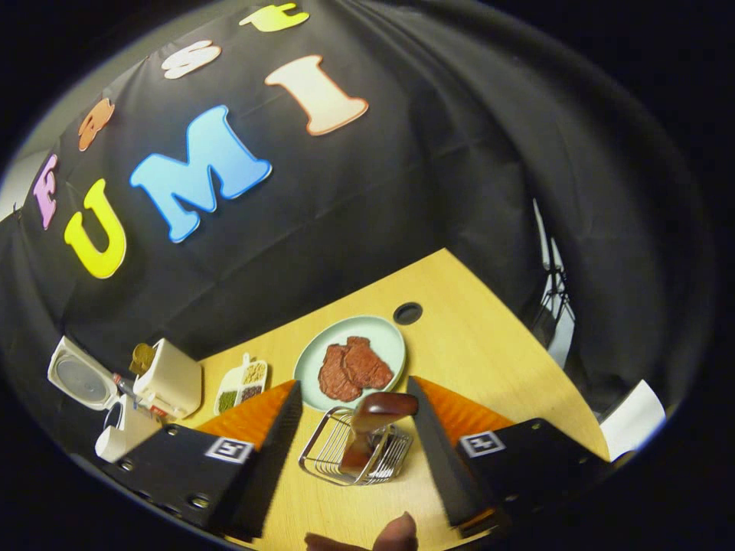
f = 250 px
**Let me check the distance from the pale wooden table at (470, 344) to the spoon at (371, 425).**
~25.0 centimetres

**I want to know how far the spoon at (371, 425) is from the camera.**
It's 12.5 centimetres away.

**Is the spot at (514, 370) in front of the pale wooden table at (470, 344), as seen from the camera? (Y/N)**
Y

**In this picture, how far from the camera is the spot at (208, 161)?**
Close to 44.7 centimetres.

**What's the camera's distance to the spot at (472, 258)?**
About 65.0 centimetres.

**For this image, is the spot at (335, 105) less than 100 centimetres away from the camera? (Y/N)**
Y

